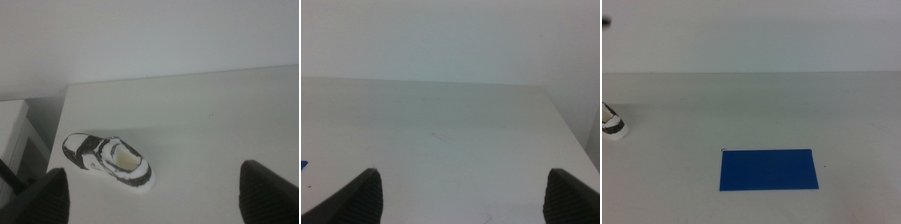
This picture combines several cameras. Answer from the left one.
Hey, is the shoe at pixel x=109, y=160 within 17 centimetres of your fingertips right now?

no

